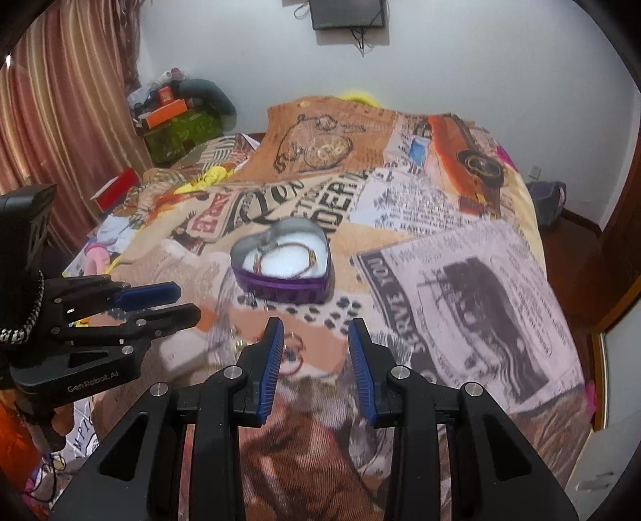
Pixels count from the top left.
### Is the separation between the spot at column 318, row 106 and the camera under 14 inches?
No.

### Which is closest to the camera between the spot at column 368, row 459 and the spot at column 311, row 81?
spot at column 368, row 459

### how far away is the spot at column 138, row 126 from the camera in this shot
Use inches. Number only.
48.6

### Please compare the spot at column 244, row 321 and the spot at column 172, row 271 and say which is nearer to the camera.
spot at column 244, row 321

